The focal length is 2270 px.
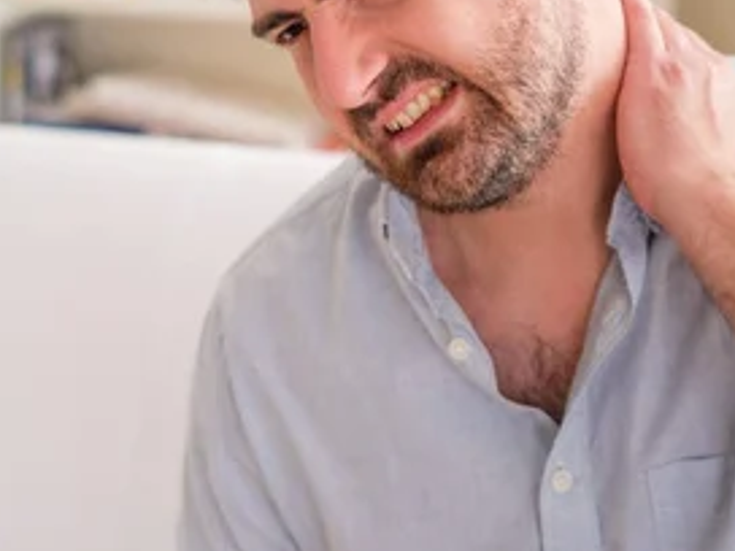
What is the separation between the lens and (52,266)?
1.94 metres

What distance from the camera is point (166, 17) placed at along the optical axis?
400 centimetres

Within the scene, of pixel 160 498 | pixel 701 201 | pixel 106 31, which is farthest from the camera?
pixel 106 31

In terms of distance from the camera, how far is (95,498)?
6.31 ft

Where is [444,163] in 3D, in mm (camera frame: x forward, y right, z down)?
(1462, 50, -72)

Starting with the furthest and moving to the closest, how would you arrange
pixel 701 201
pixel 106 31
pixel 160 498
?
pixel 106 31
pixel 160 498
pixel 701 201

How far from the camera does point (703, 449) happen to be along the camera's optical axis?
4.88 feet

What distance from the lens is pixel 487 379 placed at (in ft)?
5.02

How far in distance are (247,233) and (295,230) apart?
0.24 m

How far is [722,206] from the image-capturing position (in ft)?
4.65

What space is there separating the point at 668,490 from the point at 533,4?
0.33m

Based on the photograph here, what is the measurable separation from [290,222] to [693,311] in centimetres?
32

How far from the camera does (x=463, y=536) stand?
5.06 feet

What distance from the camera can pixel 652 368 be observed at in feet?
4.92

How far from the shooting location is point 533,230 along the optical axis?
155 centimetres

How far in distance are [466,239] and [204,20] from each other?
246 cm

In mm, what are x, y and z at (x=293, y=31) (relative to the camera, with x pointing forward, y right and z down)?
(1475, -48, -159)

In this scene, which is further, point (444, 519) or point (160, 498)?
point (160, 498)

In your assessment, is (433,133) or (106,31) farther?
(106,31)

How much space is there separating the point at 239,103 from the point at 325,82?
238 cm

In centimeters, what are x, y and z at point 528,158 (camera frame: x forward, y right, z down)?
(147, 10, -8)

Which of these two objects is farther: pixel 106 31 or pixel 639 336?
pixel 106 31

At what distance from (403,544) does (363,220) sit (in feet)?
0.76
